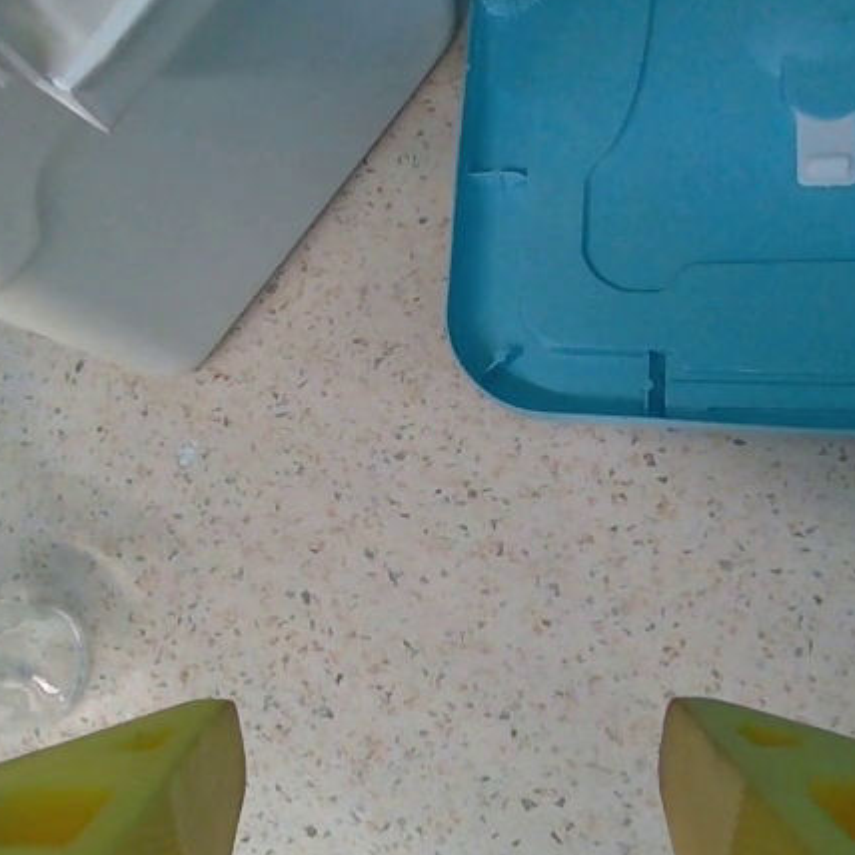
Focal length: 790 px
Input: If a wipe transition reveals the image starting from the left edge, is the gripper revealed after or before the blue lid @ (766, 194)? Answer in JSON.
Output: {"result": "before"}
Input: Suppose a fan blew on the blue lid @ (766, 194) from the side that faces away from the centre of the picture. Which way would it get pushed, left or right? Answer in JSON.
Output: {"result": "left"}
